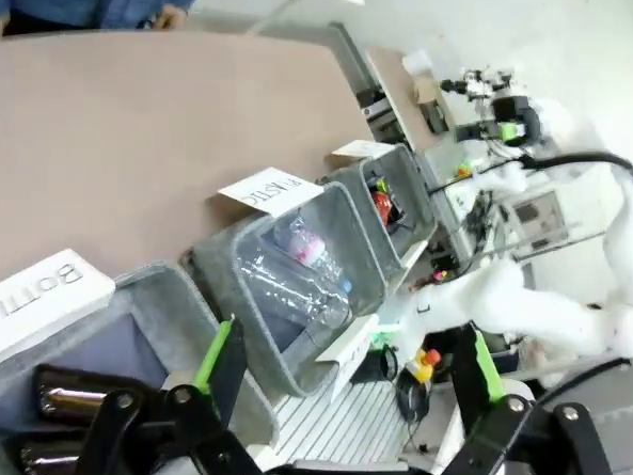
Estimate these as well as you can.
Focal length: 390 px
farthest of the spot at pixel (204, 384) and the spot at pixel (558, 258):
the spot at pixel (558, 258)
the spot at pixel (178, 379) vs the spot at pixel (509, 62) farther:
the spot at pixel (509, 62)
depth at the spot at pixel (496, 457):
7.2 cm
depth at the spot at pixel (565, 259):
304.4 cm
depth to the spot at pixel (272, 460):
35.2 cm
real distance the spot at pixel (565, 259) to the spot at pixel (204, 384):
374.3 cm
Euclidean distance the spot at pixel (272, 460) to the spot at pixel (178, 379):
30.9 cm
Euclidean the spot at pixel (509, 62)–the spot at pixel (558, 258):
185.0 cm
